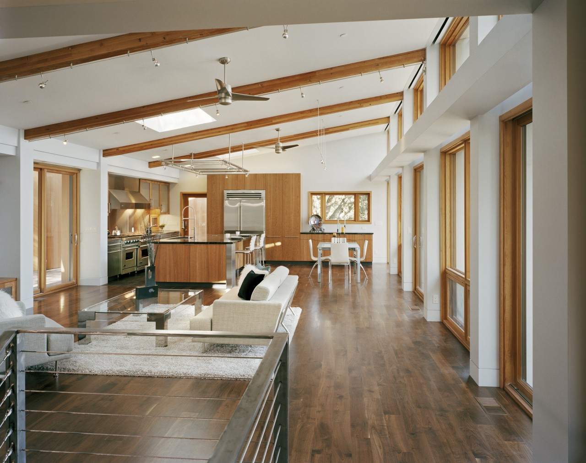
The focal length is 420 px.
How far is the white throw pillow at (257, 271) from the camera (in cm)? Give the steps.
Edges: (237, 286), (268, 271)
Physical size: about 41.1 cm
Size in the image = sqrt((268 - 237)^2 + (286 - 271)^2) = 34 px
Distance from the camera = focal length * physical size / size in the image = 420 * 41.1 / 34 = 507.7 cm
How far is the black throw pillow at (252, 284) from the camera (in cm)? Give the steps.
Edges: (259, 273), (243, 299)
Physical size: about 30.7 cm
Size in the image = sqrt((259 - 243)^2 + (299 - 273)^2) = 31 px
Distance from the camera = focal length * physical size / size in the image = 420 * 30.7 / 31 = 415.9 cm
